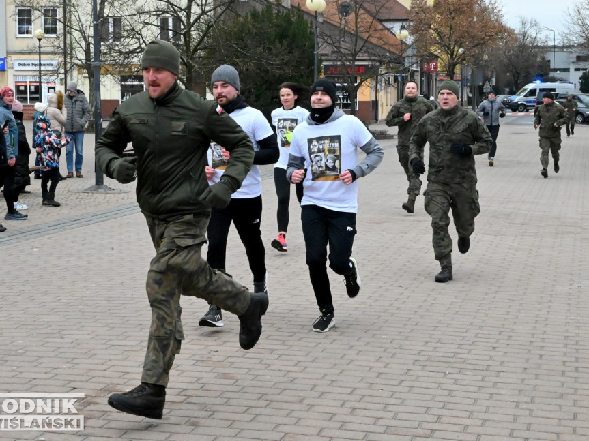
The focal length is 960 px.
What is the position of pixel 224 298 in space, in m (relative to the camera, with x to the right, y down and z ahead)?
(-0.36, 0.40, 4.98)

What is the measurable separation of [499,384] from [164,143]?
2240 mm

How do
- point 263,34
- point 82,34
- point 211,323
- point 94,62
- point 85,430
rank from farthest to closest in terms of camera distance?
1. point 82,34
2. point 263,34
3. point 94,62
4. point 211,323
5. point 85,430

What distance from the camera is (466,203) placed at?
858cm

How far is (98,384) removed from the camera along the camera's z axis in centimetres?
515

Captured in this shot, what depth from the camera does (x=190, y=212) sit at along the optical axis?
185 inches

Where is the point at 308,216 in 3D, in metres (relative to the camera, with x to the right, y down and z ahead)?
(0.10, -0.03, 6.52)

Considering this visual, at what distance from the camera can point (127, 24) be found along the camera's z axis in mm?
24674

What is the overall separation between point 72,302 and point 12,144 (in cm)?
653

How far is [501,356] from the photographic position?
5.88 m

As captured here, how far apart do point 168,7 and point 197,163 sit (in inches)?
767

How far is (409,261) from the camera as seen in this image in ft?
31.5

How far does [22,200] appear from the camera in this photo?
49.6 feet

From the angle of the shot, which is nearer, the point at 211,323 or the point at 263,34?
the point at 211,323

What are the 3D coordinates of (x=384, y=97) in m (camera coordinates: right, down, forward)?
(5.46, -7.49, 58.27)

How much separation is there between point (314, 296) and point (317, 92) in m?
1.99

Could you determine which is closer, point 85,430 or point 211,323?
point 85,430

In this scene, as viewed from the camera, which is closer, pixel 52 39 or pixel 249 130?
pixel 249 130

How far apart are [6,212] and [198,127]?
986 centimetres

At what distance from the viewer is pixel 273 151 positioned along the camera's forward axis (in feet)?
21.3

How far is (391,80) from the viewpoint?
60.8 metres

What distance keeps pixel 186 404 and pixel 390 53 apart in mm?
35925

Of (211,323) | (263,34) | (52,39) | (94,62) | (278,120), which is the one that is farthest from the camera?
(52,39)
